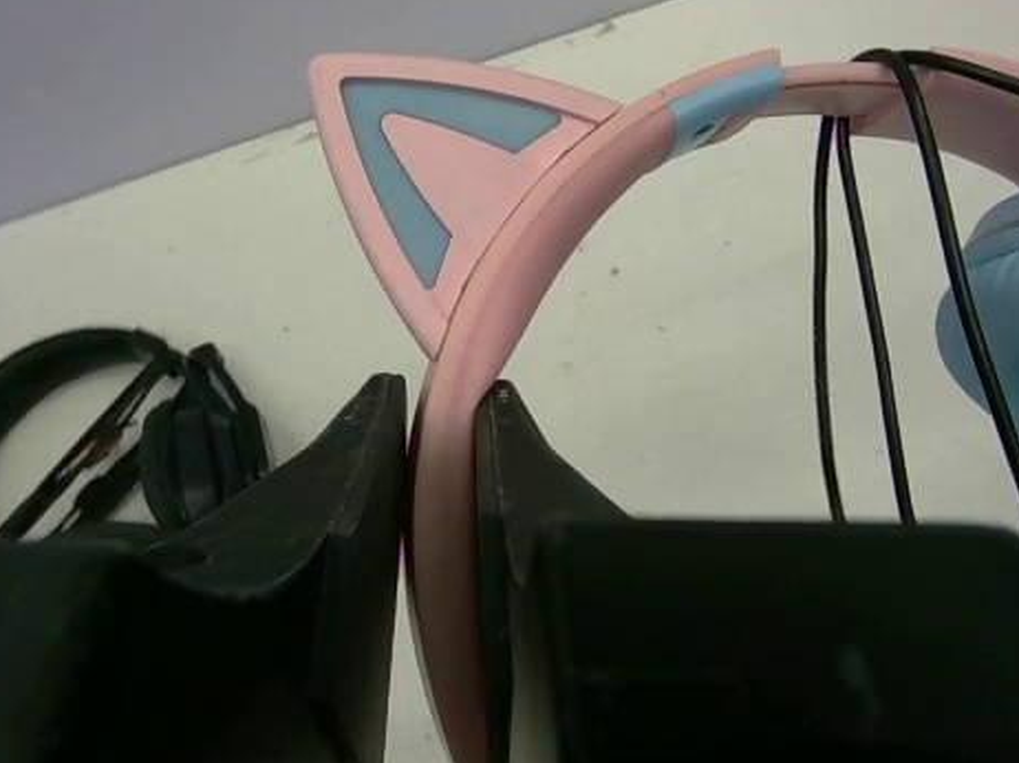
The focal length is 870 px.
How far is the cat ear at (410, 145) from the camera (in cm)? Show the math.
Actual size ≈ 4.2 cm
Opposite edges: (312, 72), (506, 217)
Apparent size = √((506 − 312)² + (217 − 72)²) = 242 px
Distance = focal length × actual size ÷ apparent size = 870 × 4.2 ÷ 242 = 15.1 cm
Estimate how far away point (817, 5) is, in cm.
62.3
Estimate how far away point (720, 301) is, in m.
0.497
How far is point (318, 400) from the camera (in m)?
0.490
